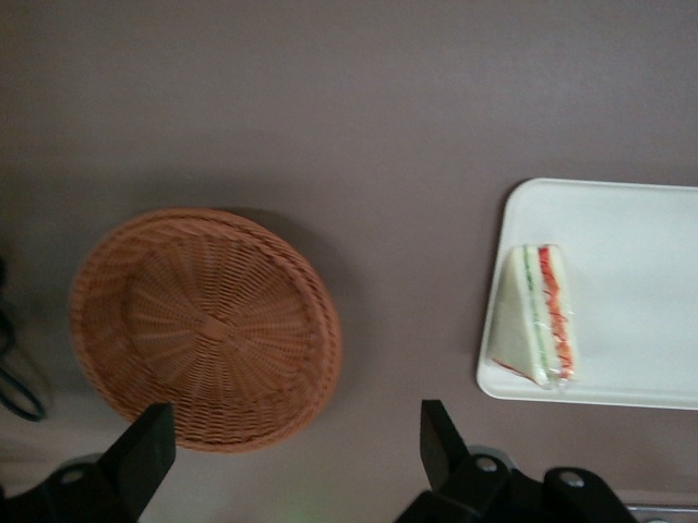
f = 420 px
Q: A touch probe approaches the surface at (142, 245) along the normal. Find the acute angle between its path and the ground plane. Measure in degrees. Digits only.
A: 38
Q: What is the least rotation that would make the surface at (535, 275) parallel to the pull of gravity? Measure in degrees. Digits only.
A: 35
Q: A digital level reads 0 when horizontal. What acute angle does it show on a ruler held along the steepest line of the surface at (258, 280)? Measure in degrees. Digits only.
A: 6
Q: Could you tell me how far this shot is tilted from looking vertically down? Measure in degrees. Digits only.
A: 18
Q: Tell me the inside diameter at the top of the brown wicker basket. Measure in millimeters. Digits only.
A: 272
